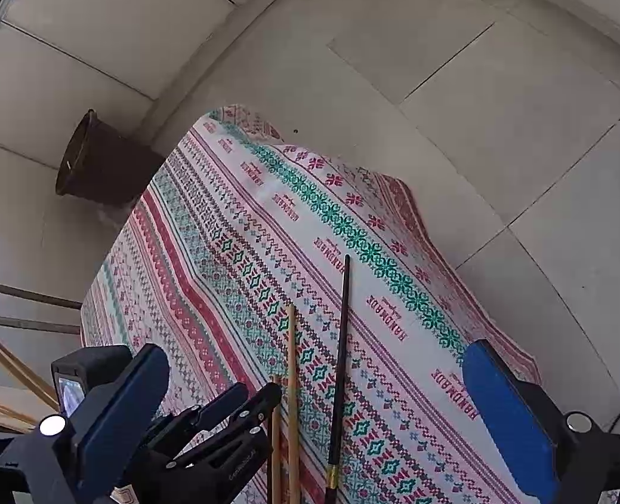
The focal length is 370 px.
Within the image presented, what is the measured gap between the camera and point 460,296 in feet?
1.037

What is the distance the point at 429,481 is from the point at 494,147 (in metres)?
0.465

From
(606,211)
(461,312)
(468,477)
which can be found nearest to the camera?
(468,477)

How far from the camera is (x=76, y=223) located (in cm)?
101.1

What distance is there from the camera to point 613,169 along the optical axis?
14.35 inches

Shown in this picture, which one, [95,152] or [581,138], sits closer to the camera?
[581,138]

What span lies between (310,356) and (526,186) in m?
0.385

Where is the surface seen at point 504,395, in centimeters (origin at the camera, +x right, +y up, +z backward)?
(5.0, -3.7, -8.0)

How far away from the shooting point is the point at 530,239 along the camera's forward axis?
42.8 centimetres

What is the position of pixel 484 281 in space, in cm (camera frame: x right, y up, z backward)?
(23.6, -4.1, -45.7)

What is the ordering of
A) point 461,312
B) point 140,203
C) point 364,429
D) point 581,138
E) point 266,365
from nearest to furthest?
point 364,429
point 461,312
point 266,365
point 581,138
point 140,203

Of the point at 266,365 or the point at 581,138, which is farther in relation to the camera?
the point at 581,138

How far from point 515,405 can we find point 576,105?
547mm

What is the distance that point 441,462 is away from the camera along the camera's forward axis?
19.6 centimetres

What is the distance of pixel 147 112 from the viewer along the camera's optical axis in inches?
42.73

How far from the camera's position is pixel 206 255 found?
1.218 feet

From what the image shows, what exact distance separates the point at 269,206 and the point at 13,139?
45.04 inches

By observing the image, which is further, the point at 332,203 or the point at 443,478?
the point at 332,203

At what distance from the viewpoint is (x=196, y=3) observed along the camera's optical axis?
0.865m

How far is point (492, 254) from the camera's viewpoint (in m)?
0.459

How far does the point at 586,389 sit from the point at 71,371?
51.2 centimetres

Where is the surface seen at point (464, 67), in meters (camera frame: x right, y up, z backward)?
(0.269, 0.322, -0.543)

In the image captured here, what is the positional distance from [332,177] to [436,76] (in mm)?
405
